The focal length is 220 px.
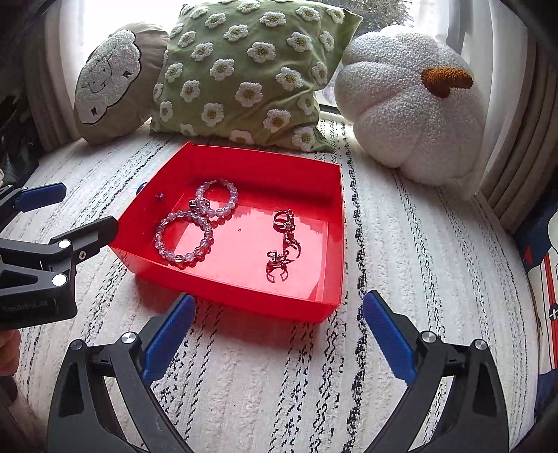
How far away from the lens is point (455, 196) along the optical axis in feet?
1.109

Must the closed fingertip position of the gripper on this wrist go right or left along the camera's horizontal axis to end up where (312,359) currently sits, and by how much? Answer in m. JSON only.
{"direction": "right", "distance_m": 0.029}

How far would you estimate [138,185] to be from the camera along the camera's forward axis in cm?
28.4

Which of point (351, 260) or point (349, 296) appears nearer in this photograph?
point (349, 296)

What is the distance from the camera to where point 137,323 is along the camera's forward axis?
0.524 ft

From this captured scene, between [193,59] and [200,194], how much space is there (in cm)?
29.3

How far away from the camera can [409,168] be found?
319 millimetres

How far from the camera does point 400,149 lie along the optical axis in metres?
0.296

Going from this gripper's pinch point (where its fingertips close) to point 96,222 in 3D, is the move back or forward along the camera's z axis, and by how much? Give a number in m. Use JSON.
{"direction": "back", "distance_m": 0.035}

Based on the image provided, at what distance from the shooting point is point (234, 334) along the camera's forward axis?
0.168 meters

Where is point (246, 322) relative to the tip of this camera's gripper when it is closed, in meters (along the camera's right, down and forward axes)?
(-0.029, 0.044, 0.047)

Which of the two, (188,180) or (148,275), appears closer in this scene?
(148,275)

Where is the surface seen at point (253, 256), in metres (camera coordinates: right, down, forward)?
(-0.025, 0.025, 0.218)

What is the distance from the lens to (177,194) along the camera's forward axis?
0.258m

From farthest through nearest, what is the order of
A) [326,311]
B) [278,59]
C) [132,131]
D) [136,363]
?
[132,131] > [278,59] > [326,311] > [136,363]

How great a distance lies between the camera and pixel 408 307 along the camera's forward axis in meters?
0.190

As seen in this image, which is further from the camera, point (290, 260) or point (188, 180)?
point (188, 180)

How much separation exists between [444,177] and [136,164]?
22.55 inches

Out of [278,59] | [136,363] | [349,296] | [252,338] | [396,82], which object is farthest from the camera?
[278,59]

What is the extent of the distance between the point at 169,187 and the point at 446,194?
492 mm

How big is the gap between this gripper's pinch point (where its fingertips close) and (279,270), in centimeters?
8.1

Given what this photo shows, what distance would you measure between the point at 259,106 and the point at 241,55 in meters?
0.107

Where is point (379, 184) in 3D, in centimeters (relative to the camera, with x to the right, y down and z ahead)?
(17.0, -8.0, 32.3)

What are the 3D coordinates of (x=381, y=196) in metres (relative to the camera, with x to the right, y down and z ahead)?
(0.161, -0.055, 0.302)

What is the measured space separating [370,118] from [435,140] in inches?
4.62

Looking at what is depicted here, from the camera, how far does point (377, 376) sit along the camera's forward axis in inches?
5.71

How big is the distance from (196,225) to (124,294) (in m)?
0.117
